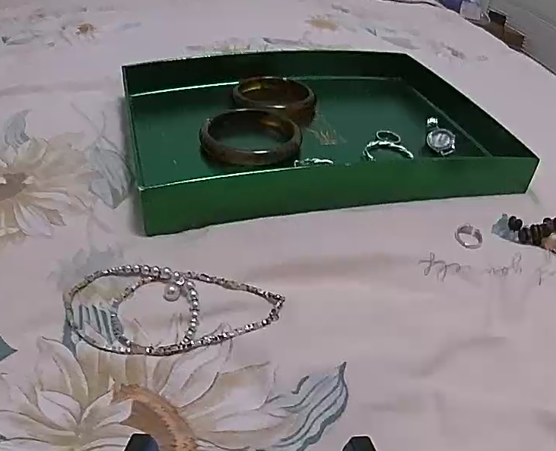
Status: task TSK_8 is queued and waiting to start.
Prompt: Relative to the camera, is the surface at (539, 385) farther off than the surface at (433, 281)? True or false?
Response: False.

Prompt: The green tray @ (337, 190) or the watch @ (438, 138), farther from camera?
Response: The watch.

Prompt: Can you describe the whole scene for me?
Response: A shallow box sits on pale fabric printed with large flowers, holding two brown bangles and some smaller jewelry. More pieces lie loose on the fabric, including beaded strands and a silver-colored ring. Two dark tips, probably the gripper's, show at the bottom edge.

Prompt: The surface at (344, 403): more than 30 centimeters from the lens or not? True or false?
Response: False.

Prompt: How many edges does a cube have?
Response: A cube has twelve edges.

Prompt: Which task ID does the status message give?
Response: TSK_8

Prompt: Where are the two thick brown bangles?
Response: They are inside the shiny green box.

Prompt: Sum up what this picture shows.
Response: It shows assorted jewelry, some in an open box and some lying on flower-patterned fabric.

